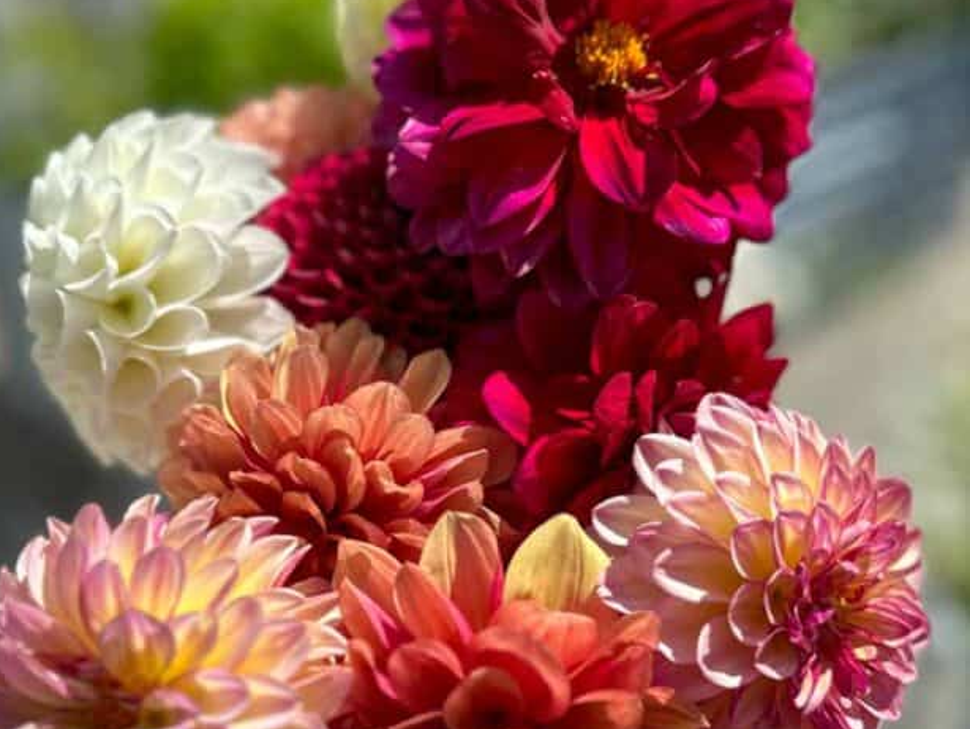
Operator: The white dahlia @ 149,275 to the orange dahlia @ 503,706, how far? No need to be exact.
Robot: 17 centimetres
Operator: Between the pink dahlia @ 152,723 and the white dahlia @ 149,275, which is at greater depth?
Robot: the white dahlia
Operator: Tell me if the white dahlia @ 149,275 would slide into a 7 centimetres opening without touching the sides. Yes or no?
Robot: no
